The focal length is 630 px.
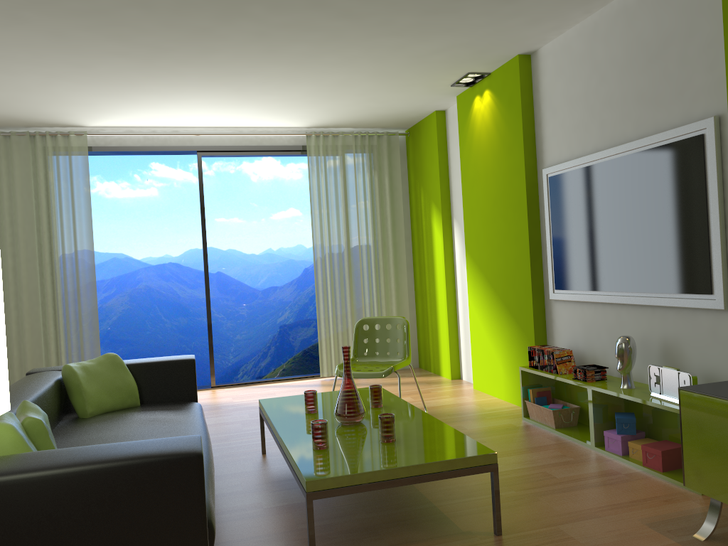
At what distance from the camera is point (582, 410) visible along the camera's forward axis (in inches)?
166

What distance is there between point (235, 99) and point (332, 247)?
195cm

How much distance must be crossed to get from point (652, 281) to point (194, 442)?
2662mm

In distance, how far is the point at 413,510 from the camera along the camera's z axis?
294cm

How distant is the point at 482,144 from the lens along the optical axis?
5233 mm

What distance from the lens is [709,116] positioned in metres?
3.10

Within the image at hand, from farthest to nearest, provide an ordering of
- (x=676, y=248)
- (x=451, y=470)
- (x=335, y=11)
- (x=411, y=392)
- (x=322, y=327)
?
(x=322, y=327) > (x=411, y=392) > (x=335, y=11) > (x=676, y=248) > (x=451, y=470)

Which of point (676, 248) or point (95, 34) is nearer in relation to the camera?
point (676, 248)

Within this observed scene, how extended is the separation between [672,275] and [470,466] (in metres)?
1.63

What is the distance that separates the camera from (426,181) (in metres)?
6.47

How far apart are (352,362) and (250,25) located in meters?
2.48

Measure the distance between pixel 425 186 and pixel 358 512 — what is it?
13.6 ft

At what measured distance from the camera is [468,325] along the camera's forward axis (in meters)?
5.95

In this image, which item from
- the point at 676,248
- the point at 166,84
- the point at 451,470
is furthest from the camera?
the point at 166,84

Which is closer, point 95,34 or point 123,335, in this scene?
point 95,34

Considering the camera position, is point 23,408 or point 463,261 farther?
point 463,261

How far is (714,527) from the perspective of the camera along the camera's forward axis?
2.48 metres

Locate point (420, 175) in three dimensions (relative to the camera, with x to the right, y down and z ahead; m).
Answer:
(0.59, -1.03, 6.63)

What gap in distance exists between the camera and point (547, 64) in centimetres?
442

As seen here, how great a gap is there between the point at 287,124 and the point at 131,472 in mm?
4961

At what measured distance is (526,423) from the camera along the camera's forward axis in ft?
14.4

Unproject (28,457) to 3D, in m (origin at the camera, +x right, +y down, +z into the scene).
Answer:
(-1.01, 0.56, 1.90)

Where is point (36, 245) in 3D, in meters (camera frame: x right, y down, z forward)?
(-3.06, -0.26, 5.90)
